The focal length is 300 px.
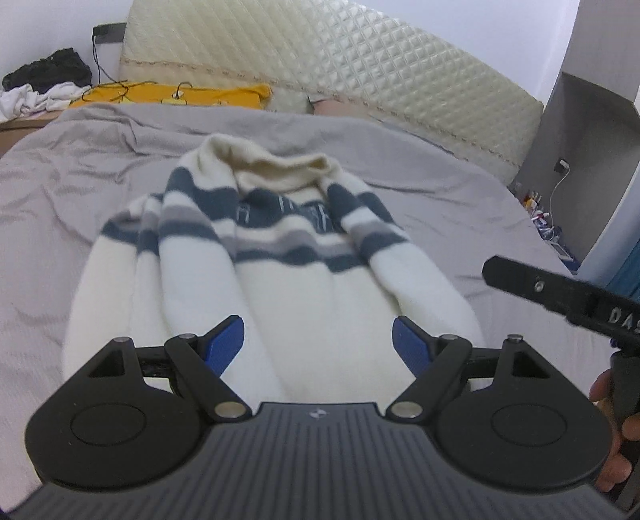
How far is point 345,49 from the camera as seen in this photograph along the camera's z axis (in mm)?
895

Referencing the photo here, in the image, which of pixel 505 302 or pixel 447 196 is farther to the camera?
pixel 447 196

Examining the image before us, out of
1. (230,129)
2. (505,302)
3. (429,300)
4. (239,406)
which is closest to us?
(239,406)

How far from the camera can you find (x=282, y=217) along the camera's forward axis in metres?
0.47

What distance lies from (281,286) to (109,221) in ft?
0.89

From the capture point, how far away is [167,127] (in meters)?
0.63

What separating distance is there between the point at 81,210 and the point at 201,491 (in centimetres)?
50.0

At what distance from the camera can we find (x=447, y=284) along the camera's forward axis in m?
0.42

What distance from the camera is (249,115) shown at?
2.366 feet

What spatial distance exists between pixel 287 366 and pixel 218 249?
153mm

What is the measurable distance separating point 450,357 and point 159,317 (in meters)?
0.29

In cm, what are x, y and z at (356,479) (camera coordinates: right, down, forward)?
(0.6, 4.0, 4.1)

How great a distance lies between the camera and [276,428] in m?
0.05

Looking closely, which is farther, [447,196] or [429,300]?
[447,196]

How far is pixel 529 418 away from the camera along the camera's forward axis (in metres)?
0.05

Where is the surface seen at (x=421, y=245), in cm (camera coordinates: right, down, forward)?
(20.6, -1.1, 58.5)

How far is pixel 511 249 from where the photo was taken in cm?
72.2

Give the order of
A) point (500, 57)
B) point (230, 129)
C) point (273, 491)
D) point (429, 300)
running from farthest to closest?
point (500, 57) → point (230, 129) → point (429, 300) → point (273, 491)

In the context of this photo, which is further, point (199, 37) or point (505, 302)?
point (199, 37)

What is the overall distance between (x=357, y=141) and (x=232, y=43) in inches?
23.45

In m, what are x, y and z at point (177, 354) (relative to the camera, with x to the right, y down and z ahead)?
(-0.044, 0.032, 0.082)

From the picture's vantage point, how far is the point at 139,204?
1.278 ft

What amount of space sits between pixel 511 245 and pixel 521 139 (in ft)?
2.48
